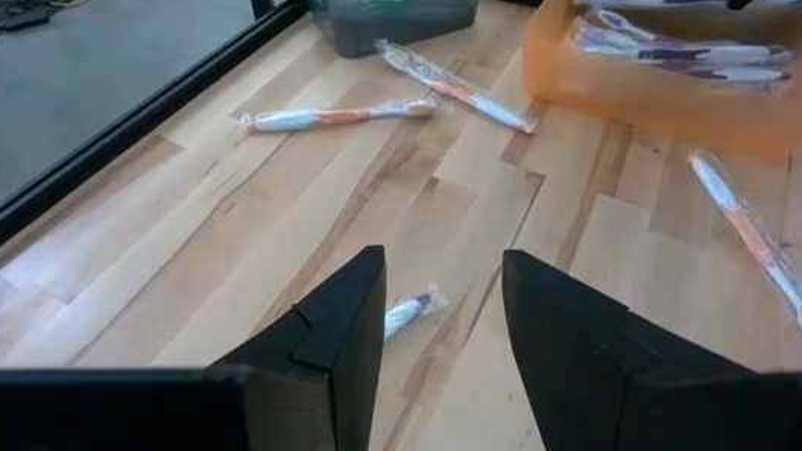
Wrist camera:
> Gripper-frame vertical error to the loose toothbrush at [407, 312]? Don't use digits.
Down by fourteen centimetres
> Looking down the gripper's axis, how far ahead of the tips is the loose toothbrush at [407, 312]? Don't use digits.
Eighteen centimetres
